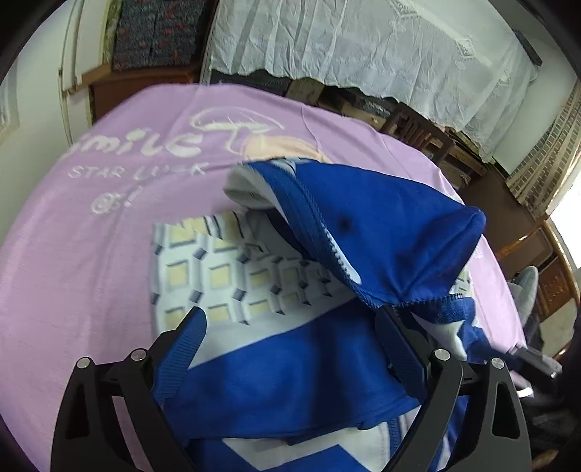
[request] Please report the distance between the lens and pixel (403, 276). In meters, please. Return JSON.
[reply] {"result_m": 0.142}
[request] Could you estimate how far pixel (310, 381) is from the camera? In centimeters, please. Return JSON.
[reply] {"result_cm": 12.4}
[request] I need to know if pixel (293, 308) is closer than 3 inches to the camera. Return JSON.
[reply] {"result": false}
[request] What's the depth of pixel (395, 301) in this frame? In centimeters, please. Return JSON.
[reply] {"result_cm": 13.5}
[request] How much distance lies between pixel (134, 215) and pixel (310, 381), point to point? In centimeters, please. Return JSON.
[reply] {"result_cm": 20.3}
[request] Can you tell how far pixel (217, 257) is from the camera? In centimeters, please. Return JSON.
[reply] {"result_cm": 17.1}
